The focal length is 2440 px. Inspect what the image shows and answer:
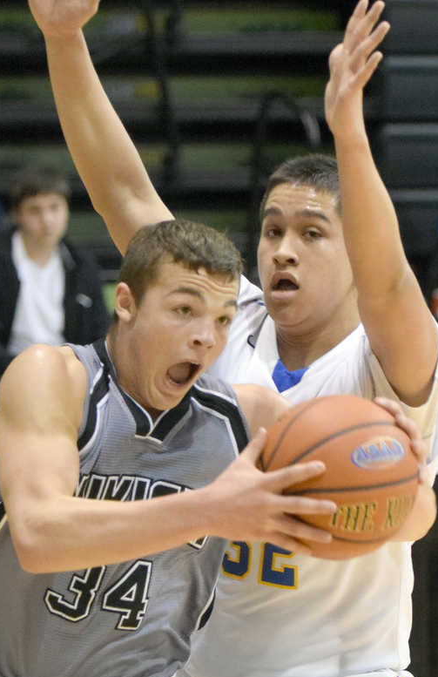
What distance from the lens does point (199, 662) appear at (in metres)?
5.98

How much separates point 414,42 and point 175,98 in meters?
1.54

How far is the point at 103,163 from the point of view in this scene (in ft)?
20.7

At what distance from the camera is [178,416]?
5.17 m

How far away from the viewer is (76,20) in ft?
19.4

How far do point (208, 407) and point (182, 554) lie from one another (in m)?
0.34

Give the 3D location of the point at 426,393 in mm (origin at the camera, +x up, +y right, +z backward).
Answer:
(-122, 463, -5463)

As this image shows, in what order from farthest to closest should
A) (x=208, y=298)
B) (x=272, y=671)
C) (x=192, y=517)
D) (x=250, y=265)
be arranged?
(x=250, y=265)
(x=272, y=671)
(x=208, y=298)
(x=192, y=517)

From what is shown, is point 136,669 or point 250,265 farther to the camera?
point 250,265

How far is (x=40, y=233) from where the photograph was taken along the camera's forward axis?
11.5 metres

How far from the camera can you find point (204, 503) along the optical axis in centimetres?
405

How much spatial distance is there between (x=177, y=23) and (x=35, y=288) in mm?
3187

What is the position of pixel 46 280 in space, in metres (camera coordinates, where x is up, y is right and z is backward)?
(0.28, -0.83, -11.77)

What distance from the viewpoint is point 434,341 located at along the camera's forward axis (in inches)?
212

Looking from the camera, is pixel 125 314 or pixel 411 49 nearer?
pixel 125 314

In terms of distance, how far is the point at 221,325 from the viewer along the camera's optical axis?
195 inches

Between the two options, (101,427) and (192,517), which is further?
(101,427)

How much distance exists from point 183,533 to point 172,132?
9965 mm

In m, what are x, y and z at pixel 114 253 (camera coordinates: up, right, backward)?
(0.49, -0.60, -13.98)

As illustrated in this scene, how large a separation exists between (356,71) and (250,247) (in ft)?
26.2

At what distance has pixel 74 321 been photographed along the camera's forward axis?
38.6 feet

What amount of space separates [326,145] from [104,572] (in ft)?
35.4

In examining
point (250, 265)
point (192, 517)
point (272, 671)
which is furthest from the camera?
point (250, 265)
